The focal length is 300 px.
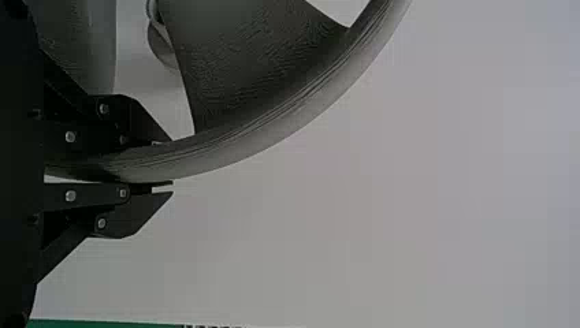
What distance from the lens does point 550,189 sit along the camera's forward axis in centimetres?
35.7

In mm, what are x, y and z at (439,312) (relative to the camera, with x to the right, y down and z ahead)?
(171, 168, 337)

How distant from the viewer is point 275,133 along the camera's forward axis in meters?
0.110

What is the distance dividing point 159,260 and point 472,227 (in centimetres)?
36.1

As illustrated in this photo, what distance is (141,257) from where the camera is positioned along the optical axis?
32.1 centimetres

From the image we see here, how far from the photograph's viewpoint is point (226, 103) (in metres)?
0.126

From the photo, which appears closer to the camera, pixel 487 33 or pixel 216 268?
pixel 216 268

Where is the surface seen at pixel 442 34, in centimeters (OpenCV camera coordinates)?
(18.8, -16.5, 36.4)

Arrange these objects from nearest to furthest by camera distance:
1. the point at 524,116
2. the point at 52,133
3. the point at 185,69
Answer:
the point at 52,133
the point at 185,69
the point at 524,116

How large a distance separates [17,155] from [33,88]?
1.9cm

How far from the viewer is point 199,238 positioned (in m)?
0.326

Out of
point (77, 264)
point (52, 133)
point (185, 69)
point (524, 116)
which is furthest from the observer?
point (524, 116)

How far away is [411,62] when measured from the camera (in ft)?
1.176

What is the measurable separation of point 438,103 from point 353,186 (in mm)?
147

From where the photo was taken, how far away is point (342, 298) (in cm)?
33.1

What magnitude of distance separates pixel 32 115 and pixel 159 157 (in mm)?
39

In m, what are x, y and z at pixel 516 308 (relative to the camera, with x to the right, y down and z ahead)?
(0.264, 0.167, 0.343)

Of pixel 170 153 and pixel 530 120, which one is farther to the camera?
pixel 530 120

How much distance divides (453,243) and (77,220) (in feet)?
1.197

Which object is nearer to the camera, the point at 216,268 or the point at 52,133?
the point at 52,133

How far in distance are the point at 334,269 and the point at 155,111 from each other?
27.1cm

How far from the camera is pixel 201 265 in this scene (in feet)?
1.064

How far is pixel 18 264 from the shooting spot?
7.5 centimetres
